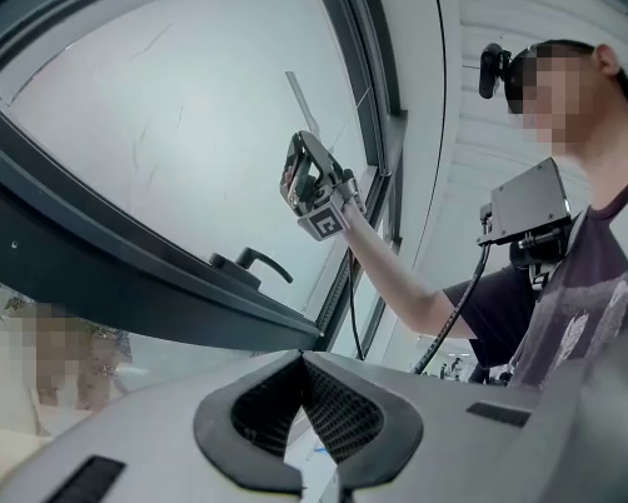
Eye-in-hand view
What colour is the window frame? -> Dark grey
Is pixel <224, 168> located more distant from the camera compared to the point at <303, 98>? -> Nope.
How far does pixel <372, 259> lie from the point of view of this shot (inches)? Reply in plain English. -> 13.5 in from the camera.
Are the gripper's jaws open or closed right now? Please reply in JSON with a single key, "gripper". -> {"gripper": "closed"}
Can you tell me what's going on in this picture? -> A person wearing head-mounted gear and a device on one hand is reaching up towards a large window, seen from just behind a gripper.
